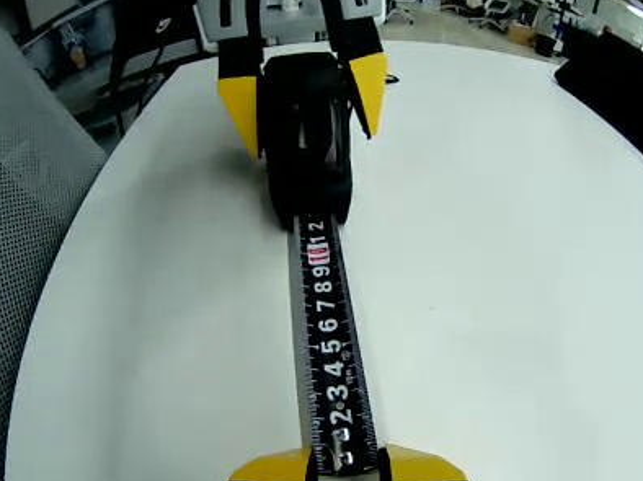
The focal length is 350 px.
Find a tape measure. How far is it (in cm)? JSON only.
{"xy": [333, 385], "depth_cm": 13.2}
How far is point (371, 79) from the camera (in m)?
0.157
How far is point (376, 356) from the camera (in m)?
0.149
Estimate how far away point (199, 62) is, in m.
0.416
